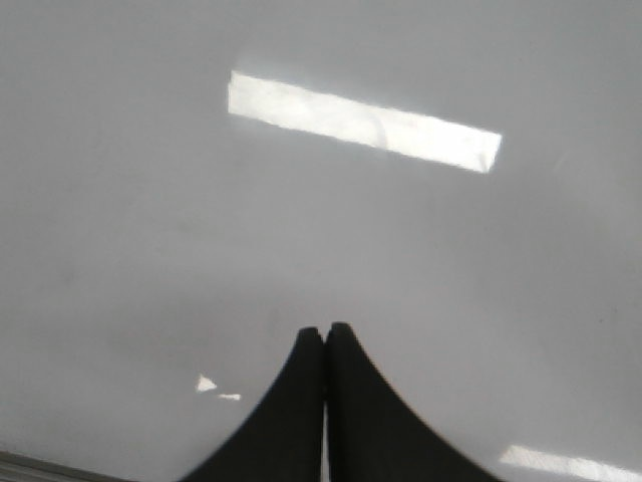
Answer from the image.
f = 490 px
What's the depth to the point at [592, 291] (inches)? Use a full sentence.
Relative to the camera, the point at [592, 291] sits at a depth of 7.9 inches.
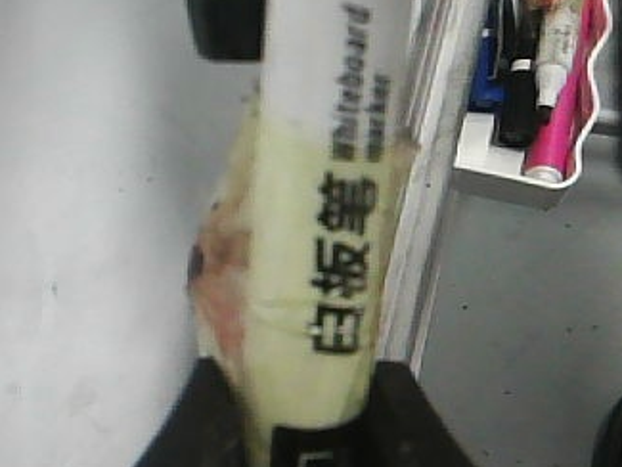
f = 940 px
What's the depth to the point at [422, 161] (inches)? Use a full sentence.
Relative to the camera, the point at [422, 161] sits at a depth of 8.7 inches.
